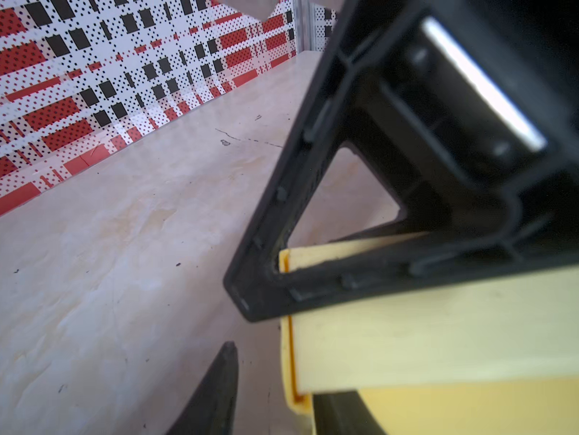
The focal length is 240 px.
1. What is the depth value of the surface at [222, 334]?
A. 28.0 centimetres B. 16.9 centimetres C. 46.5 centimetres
B
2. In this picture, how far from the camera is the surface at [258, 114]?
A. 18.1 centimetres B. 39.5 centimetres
B
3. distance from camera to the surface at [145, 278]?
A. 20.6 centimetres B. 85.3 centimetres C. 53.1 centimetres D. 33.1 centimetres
A
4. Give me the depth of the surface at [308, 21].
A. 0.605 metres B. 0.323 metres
A
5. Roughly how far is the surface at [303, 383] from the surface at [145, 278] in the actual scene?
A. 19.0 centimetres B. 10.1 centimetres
A
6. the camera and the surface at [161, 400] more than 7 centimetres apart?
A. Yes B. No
A
